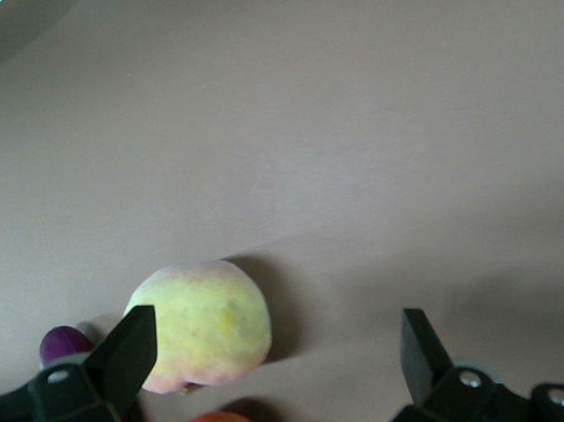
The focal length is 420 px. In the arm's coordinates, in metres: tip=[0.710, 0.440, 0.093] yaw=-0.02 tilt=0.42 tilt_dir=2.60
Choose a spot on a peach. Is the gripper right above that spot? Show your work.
Peach: at (212, 313)
Where the gripper would land: (347, 277)
Error right in the picture: about -0.057 m
Error up in the picture: about -0.012 m
Picture right, in the arm's axes = (cos(yaw), sin(yaw)) = (cos(-0.02), sin(-0.02)) = (1.000, -0.020)
Picture up, in the arm's axes = (-sin(yaw), cos(yaw)) = (0.020, 1.000)
Move = error right * picture right + error up * picture up = -0.057 * (1.000, -0.020) + (-0.012) * (0.020, 1.000) = (-0.057, -0.011) m
Target = tip + move = (0.710, 0.440) + (-0.057, -0.011) = (0.653, 0.429) m
Distance to move = sqrt((-0.057)^2 + (-0.011)^2) = 0.058 m
Lined up (within 0.02 m)? 0.058 >= 0.02, so no
